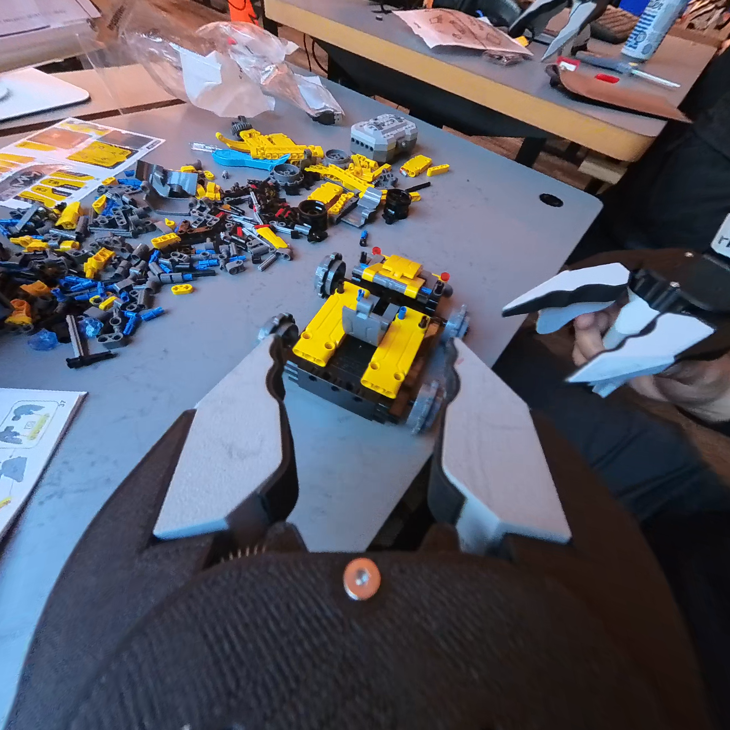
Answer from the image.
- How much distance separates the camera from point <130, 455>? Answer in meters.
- I'd estimate 0.182 m.
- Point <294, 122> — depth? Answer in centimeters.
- That's 47.8 cm.
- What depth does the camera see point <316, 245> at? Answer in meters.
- I'd estimate 0.316 m.
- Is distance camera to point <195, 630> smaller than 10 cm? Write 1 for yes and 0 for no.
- 1
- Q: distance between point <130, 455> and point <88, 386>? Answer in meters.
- Estimated: 0.062 m.
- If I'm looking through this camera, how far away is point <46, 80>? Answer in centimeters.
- It's roughly 43.8 cm from the lens.
